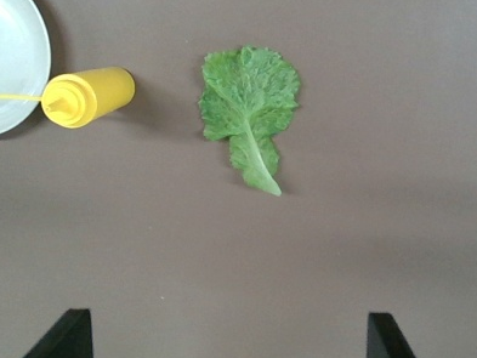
1. The yellow squeeze bottle seen at x=92, y=95 - right of the hand or not?
No.
2. distance from camera to the yellow squeeze bottle seen at x=92, y=95?
Approx. 41.4 cm.
3. Up or down from the gripper's aim in the wrist cam: how far to the green lettuce leaf seen at x=248, y=102?
Up by 7.4 cm.
4. Up or down relative to the camera picture to get the arm pointing at the yellow squeeze bottle seen at x=92, y=95?
Up.
